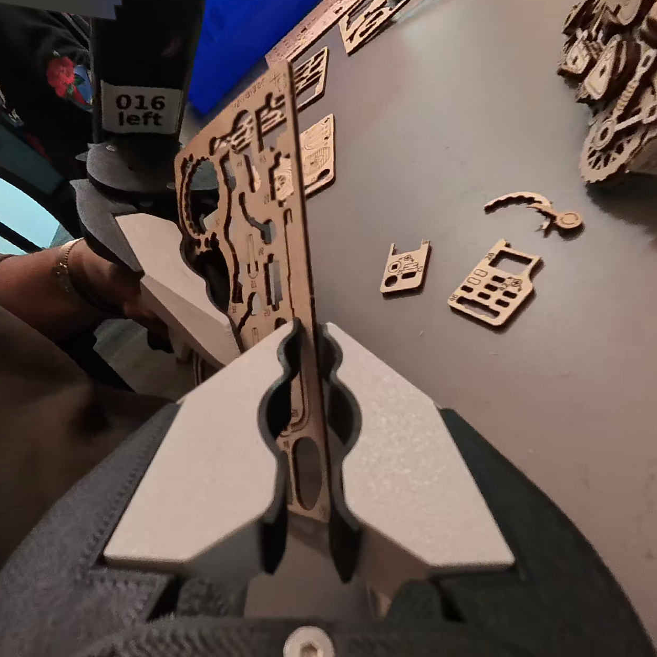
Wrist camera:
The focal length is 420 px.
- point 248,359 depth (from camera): 109 mm
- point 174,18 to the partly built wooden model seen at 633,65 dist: 182 mm
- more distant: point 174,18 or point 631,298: Point 174,18
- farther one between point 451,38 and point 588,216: Point 451,38
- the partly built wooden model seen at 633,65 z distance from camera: 167 mm
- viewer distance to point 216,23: 526 mm
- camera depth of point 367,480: 75 mm
